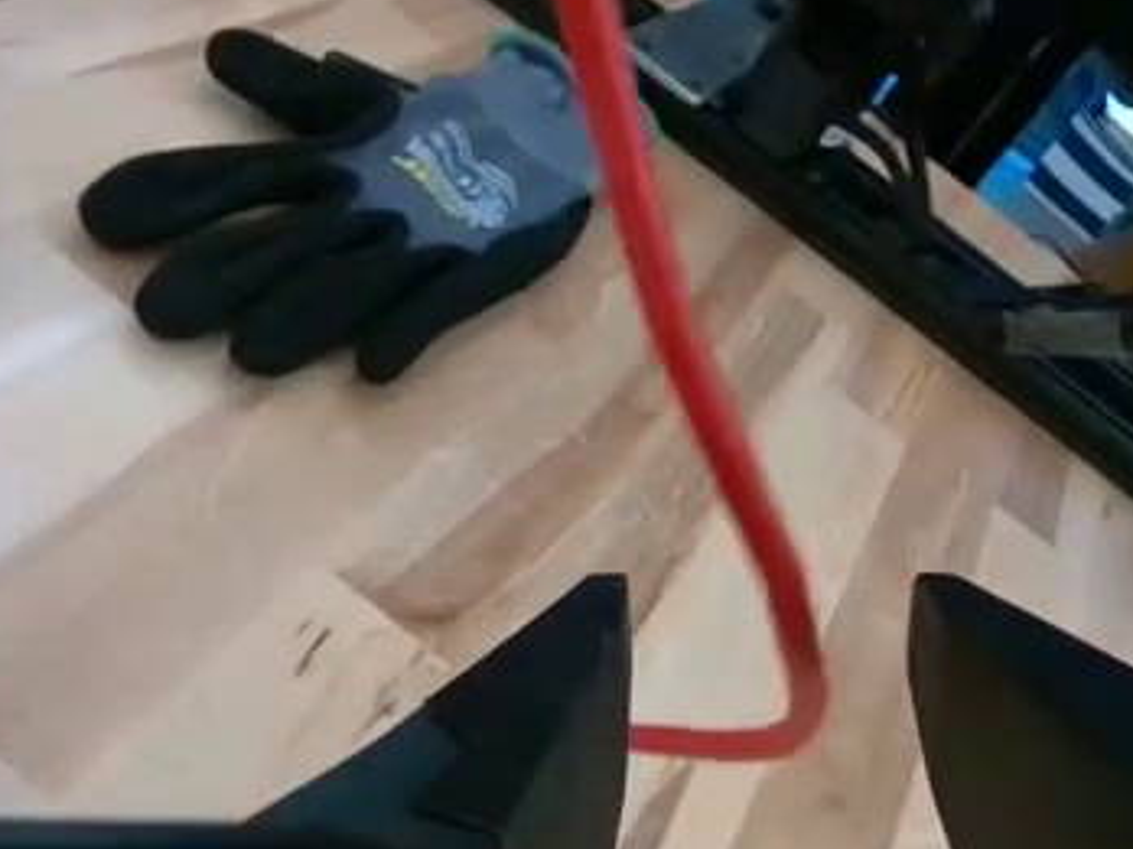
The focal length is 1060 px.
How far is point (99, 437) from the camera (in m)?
0.265
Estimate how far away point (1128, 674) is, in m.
0.078
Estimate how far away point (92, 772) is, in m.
0.217
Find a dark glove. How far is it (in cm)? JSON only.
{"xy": [359, 232], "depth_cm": 32.9}
